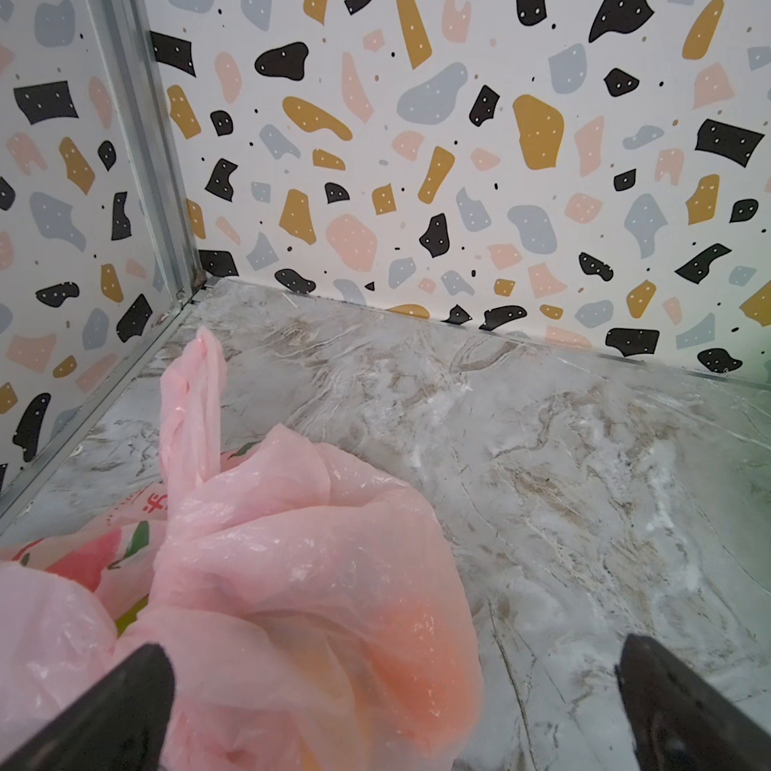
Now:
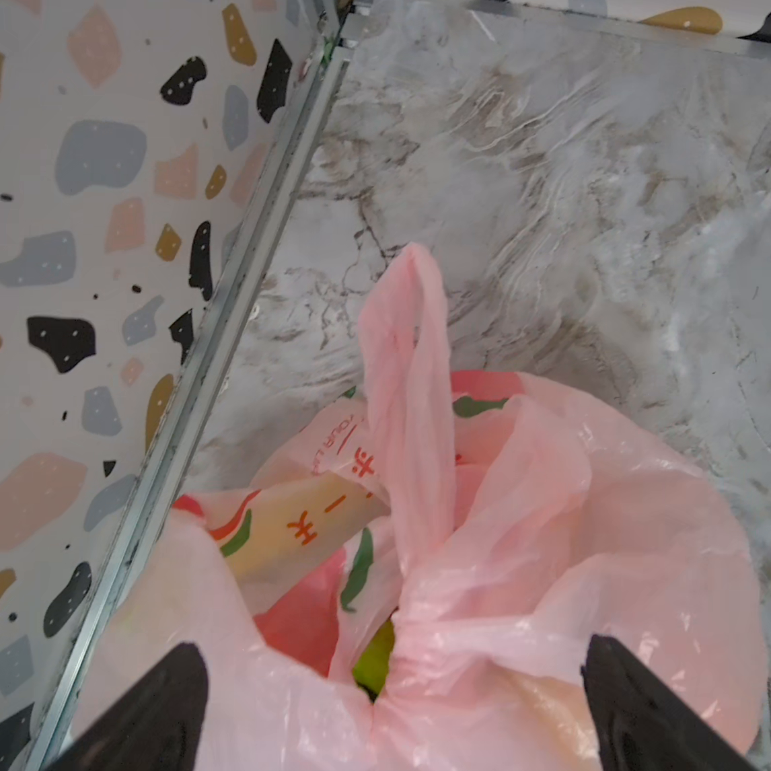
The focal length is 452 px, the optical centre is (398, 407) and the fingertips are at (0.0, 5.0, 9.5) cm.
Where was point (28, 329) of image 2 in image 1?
out of view
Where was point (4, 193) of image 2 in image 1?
out of view
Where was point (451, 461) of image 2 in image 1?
[218, 444]
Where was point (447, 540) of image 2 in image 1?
[204, 483]
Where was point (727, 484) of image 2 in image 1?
[464, 549]
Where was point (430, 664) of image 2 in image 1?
[180, 579]
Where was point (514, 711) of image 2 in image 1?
[244, 624]
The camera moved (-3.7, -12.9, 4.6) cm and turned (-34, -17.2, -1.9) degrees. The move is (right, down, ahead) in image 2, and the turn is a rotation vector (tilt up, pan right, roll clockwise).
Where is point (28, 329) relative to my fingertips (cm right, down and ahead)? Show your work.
Match in image 1: out of view, so can't triangulate
Depth: about 24.3 cm
Right of the camera: about -19.9 cm
Down from the camera: about -4.0 cm
From the fingertips = (right, down, depth) - fingertips = (-19.9, -4.0, 24.3) - (0.0, 5.0, 9.5) = (-19.9, -9.0, 14.8) cm
Would the fingertips close on that exact spot? no
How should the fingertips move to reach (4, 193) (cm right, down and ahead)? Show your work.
Match in image 1: out of view, so can't triangulate
Depth: about 21.5 cm
Right of the camera: about -18.8 cm
Down from the camera: about -9.6 cm
From the fingertips = (right, down, depth) - fingertips = (-18.8, -9.6, 21.5) - (0.0, 5.0, 9.5) = (-18.8, -14.6, 12.0) cm
Would the fingertips close on that exact spot? no
